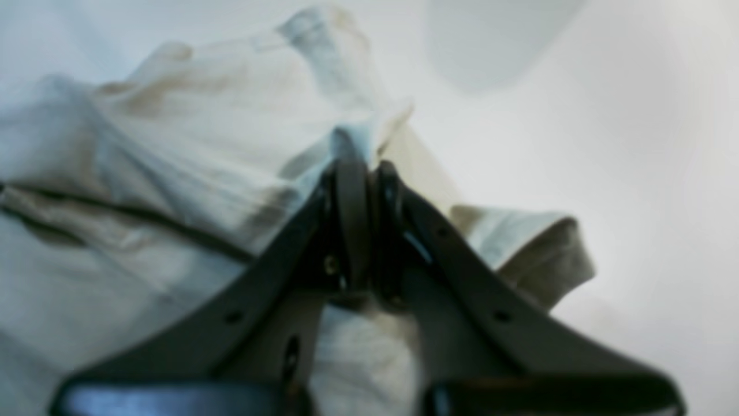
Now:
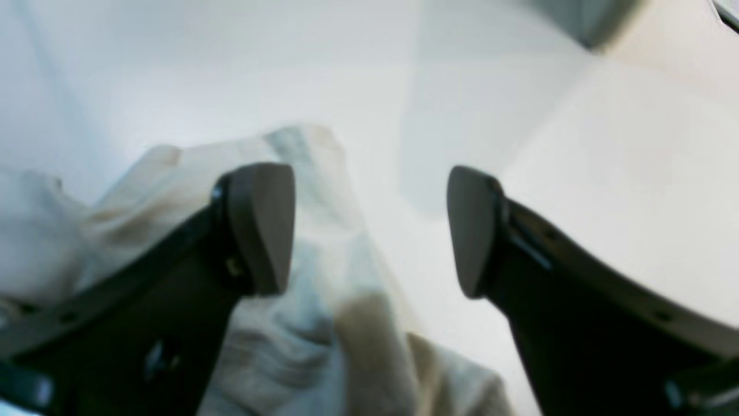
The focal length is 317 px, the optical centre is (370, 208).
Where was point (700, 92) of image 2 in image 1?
out of view
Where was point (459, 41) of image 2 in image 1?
out of view
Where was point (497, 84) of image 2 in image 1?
out of view
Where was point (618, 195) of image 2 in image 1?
[699, 70]
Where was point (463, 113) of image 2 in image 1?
out of view
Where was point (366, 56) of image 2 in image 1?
out of view
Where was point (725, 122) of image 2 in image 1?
out of view
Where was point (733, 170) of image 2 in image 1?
out of view
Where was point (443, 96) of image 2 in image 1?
out of view
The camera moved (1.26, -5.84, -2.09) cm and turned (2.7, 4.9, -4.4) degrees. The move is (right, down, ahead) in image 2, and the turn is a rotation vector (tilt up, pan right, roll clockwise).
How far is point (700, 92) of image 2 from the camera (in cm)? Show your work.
In image 1: out of view, so can't triangulate
Estimated depth ~ 33.4 cm
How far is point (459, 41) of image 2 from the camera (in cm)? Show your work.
In image 1: out of view, so can't triangulate
Estimated depth ~ 31.6 cm
